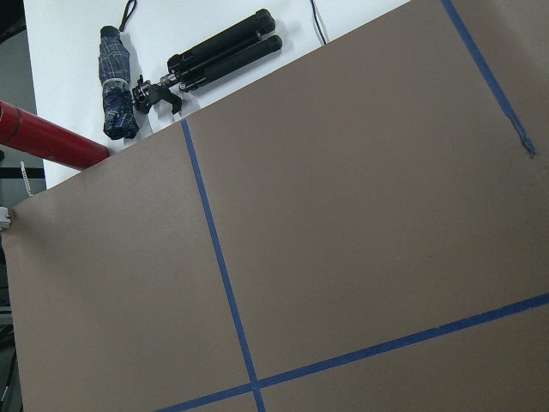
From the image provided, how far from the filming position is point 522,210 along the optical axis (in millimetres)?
437

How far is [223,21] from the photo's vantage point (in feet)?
2.449

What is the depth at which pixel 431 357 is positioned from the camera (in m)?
0.443

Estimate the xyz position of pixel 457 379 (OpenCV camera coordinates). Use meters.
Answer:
(0.197, 0.185, 0.429)

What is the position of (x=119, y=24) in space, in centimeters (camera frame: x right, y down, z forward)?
(-32.9, -39.0, 84.5)

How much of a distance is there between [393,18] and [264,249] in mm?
352

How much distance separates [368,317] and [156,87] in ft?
1.720

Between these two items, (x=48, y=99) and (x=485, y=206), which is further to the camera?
(x=48, y=99)

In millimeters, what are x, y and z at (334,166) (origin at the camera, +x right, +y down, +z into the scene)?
(77, -55, 522)

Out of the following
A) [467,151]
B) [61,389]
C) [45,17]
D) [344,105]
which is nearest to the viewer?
[467,151]

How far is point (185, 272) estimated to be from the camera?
1.866 feet

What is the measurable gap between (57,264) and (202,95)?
382 millimetres

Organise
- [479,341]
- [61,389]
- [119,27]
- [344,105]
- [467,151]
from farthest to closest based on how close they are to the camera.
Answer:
[119,27] > [61,389] > [344,105] > [467,151] > [479,341]

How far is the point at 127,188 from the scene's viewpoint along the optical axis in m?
0.632

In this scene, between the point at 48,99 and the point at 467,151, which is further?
the point at 48,99

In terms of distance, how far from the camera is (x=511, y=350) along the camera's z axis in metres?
0.417

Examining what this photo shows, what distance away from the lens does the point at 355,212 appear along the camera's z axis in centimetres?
50.1

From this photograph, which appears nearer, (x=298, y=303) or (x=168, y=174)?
(x=298, y=303)

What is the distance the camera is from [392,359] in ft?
1.495

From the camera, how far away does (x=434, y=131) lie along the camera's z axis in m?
0.485

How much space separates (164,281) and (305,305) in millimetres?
214

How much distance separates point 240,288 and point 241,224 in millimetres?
87

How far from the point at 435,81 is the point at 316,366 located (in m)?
0.380
